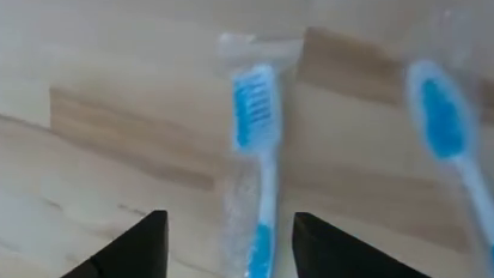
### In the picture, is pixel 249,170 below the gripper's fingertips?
no

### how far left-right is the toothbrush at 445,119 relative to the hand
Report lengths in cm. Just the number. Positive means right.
7

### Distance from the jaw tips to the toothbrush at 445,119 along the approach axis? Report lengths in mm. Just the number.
25

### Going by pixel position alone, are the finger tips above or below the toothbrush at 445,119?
below

